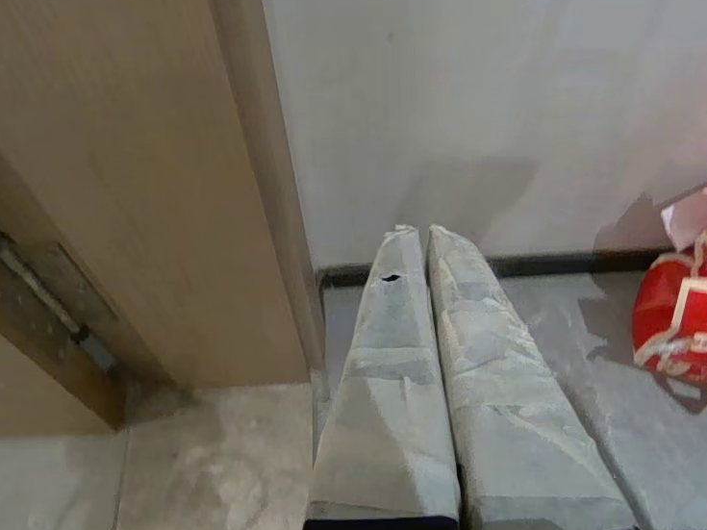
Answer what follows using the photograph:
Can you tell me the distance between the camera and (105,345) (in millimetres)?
757

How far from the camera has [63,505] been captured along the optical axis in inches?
30.09

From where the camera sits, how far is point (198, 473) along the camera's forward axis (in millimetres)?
778

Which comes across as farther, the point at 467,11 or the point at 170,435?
the point at 170,435

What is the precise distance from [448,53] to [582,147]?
0.706 ft

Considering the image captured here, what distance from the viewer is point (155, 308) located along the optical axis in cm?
65.3

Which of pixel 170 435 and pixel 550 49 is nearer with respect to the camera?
pixel 550 49

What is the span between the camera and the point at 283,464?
0.783m

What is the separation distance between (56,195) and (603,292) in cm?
72.9

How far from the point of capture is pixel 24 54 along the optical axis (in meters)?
0.387

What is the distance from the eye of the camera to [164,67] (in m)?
0.396

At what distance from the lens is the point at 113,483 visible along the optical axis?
77.4 cm

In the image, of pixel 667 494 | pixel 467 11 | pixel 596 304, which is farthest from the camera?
pixel 596 304

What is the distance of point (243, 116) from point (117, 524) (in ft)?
1.826

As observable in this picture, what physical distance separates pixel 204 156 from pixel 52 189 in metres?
0.130

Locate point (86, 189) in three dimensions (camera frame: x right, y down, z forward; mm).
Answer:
(-206, -58, 491)

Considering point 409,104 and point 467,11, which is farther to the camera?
point 409,104

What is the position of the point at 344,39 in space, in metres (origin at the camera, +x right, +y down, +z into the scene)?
(-0.007, -0.205, 0.577)

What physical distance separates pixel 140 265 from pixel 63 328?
0.160 meters

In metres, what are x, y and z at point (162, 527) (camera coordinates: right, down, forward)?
(-0.227, 0.313, 0.744)

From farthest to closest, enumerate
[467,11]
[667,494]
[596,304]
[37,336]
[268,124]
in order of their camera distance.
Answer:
[596,304], [667,494], [37,336], [467,11], [268,124]

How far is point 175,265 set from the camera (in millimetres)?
586

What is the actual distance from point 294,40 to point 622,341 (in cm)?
60.2
